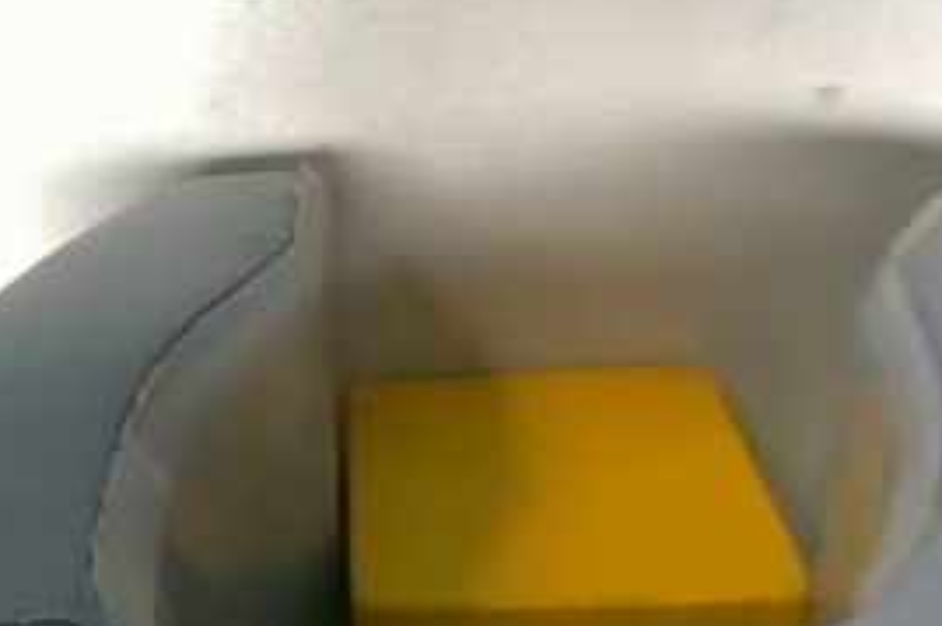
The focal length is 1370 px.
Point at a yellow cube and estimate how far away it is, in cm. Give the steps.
Position in the image: (569, 522)
Endpoints: (352, 551), (790, 534)
Span in pixels = sqrt((790 - 352)^2 + (551 - 534)^2) = 438 px
Real span ≈ 3.8 cm
Depth = focal length * real span / span in pixels = 1370 * 3.8 / 438 = 11.9 cm
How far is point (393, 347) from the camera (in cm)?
13.9
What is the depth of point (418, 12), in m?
0.12
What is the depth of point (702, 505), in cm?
12.2
